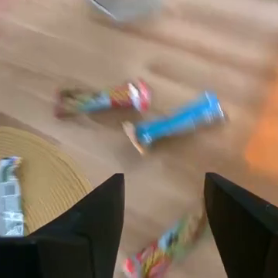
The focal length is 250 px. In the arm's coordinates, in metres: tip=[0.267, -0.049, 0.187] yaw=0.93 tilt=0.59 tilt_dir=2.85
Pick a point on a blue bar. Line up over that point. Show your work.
Blue bar: pixel (179, 122)
Spot straight below the gripper: (186, 185)
Gap right in the picture ≈ -0.006 m
Gap up in the picture ≈ 0.074 m
Picture right, in the arm's axes = (cos(yaw), sin(yaw)) = (cos(0.93), sin(0.93)) = (0.598, 0.802)
Picture up, in the arm's axes = (-sin(yaw), cos(yaw)) = (-0.802, 0.598)
Move = gap right * picture right + gap up * picture up = -0.006 * (0.598, 0.802) + 0.074 * (-0.802, 0.598) = (-0.063, 0.039) m
Target = tip + move = (0.267, -0.049) + (-0.063, 0.039) = (0.204, -0.010) m
Length of the move = sqrt((-0.063)^2 + 0.039^2) = 0.074 m
Lined up before the move (within 0.02 m)? 0.074 >= 0.02, so no
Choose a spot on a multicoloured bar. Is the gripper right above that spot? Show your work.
Multicoloured bar: pixel (160, 248)
Spot straight below the gripper: (186, 185)
Gap right in the picture ≈ -0.032 m
Gap up in the picture ≈ -0.073 m
Picture right, in the arm's axes = (cos(yaw), sin(yaw)) = (cos(0.93), sin(0.93)) = (0.598, 0.802)
Picture up, in the arm's axes = (-sin(yaw), cos(yaw)) = (-0.802, 0.598)
Move = gap right * picture right + gap up * picture up = -0.032 * (0.598, 0.802) + (-0.073) * (-0.802, 0.598) = (0.039, -0.069) m
Target = tip + move = (0.267, -0.049) + (0.039, -0.069) = (0.306, -0.118) m
Length of the move = sqrt(0.039^2 + (-0.069)^2) = 0.079 m
Lined up (within 0.02 m)? 0.079 >= 0.02, so no
